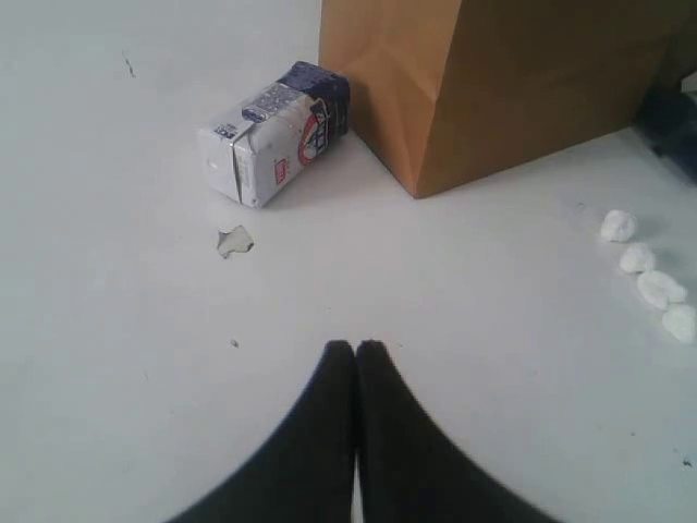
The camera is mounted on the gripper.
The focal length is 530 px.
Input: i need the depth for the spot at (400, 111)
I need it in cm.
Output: 32.7 centimetres
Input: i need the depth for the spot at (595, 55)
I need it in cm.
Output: 32.8 centimetres
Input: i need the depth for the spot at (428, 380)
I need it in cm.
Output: 25.5 centimetres
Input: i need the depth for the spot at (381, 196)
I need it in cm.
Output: 34.8 centimetres
